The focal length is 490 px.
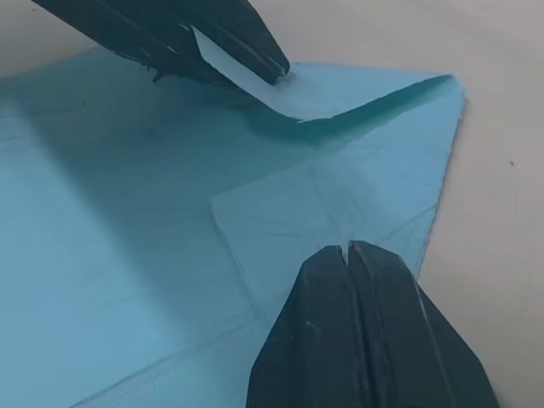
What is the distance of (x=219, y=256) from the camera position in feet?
0.35

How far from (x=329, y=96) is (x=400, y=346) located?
3.24 inches

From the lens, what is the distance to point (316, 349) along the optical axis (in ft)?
0.21

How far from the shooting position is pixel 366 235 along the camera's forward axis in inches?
4.22

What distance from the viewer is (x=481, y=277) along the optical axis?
0.10m

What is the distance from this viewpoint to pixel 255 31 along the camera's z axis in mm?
118

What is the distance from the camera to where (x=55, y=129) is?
138 millimetres

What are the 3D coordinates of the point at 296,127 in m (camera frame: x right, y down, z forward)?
(0.007, -0.020, 0.126)

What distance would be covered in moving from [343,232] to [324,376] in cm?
5.2

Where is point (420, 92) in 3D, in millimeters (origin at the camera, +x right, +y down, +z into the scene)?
(40, -30, 128)

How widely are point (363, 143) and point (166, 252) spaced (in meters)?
0.05

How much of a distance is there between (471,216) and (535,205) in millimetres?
15

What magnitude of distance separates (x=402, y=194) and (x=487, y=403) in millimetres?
60

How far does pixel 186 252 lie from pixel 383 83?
0.07 meters

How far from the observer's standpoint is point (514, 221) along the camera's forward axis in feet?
0.35

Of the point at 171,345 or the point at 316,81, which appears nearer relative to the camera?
the point at 171,345

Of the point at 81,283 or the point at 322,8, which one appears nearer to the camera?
the point at 81,283

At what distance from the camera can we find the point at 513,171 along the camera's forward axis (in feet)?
0.37

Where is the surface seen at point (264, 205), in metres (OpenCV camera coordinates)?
(-0.002, 0.000, 0.115)

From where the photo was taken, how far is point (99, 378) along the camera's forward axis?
9.4 centimetres
